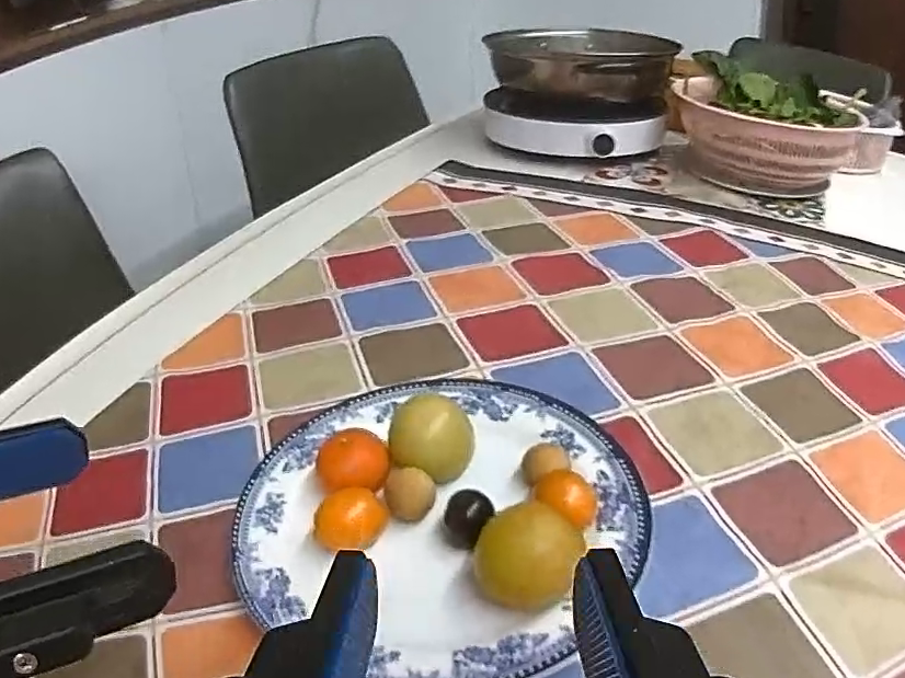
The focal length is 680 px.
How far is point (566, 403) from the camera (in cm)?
40.8
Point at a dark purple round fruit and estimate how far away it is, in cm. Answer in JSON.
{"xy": [467, 510], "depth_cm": 33.0}
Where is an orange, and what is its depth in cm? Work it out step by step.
Position in the image: (352, 515)
Endpoints: (324, 544), (374, 494)
Size in the image = √((374 − 324)² + (544 − 494)²) = 71 px
True size ≈ 3.6 cm
Distance from the camera = focal length × true size ÷ size in the image = 680 × 3.6 ÷ 71 = 34.5 cm
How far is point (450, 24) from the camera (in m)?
1.78
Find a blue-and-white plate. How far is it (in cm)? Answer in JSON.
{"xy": [443, 639], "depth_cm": 29.0}
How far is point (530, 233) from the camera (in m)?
0.64
